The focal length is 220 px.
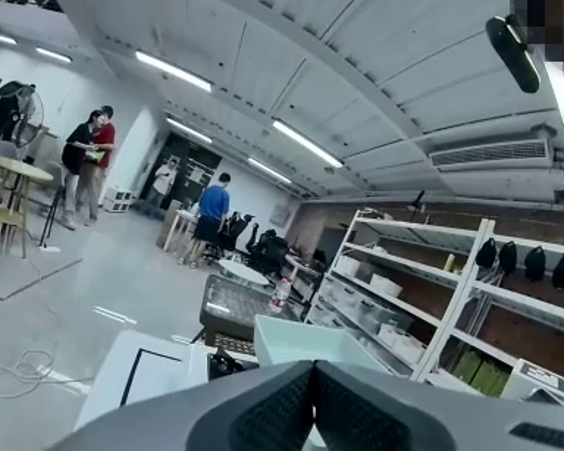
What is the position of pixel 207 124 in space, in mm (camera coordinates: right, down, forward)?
(-1796, -2450, 5149)

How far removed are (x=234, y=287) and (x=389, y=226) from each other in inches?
88.22

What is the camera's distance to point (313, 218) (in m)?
5.410

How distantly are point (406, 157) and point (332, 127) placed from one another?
1.199 m

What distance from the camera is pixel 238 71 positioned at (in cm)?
293.5

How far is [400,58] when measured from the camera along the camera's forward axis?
1.597 m

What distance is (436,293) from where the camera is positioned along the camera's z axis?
2.135 metres

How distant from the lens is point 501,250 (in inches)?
47.89

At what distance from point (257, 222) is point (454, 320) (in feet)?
15.797

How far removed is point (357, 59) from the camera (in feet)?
6.141

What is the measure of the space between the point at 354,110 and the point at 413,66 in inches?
43.03

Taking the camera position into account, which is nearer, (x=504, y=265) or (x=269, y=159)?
(x=504, y=265)

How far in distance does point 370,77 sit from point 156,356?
2.682 m

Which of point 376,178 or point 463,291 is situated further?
point 376,178

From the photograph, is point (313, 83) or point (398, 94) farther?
point (313, 83)

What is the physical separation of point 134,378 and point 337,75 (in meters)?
2.513

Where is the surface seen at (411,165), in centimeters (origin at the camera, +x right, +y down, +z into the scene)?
(192.4, -95.9, 298.9)

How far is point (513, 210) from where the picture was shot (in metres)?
1.736

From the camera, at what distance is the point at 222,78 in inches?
129.30

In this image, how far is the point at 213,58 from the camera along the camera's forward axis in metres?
2.817

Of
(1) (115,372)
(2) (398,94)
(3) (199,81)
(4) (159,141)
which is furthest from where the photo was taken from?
(4) (159,141)

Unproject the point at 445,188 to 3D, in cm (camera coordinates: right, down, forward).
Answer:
(243.0, -62.3, 282.1)

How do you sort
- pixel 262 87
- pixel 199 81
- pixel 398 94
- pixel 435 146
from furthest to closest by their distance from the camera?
pixel 262 87 → pixel 199 81 → pixel 435 146 → pixel 398 94
